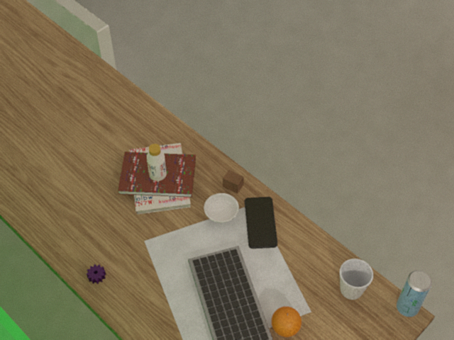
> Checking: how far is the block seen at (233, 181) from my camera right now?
~1.82 m
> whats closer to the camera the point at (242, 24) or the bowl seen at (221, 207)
The bowl seen at (221, 207)
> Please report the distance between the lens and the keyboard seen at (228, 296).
~1.65 m
